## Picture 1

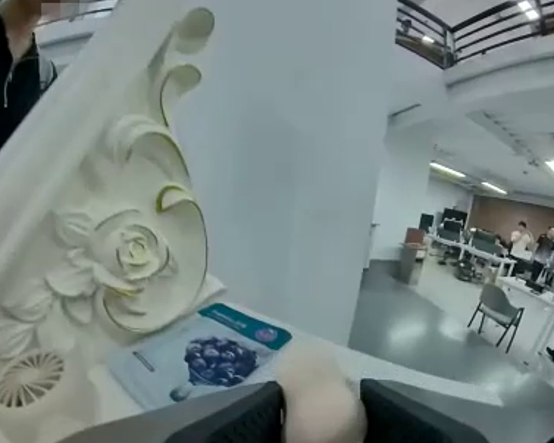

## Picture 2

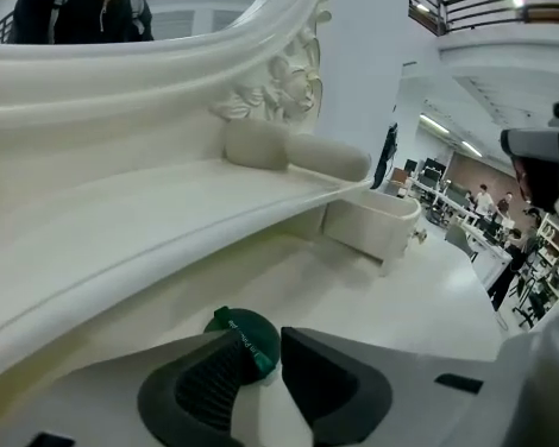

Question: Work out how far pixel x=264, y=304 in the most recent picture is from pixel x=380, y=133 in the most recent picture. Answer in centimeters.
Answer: 72.6

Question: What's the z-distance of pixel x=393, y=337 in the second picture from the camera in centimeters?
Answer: 13.1

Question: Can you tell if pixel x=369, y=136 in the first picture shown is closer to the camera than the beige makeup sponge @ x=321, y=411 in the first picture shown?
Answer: No.

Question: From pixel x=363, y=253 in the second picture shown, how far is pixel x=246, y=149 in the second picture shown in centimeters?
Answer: 19.9

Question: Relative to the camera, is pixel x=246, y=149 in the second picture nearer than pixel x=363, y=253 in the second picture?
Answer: Yes.

